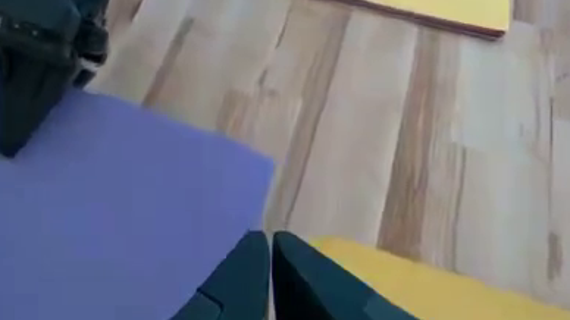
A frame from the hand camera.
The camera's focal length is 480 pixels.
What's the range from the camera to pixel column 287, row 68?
17.4 inches
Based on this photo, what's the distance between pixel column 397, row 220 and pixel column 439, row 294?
2.5 inches
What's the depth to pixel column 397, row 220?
15.4 inches
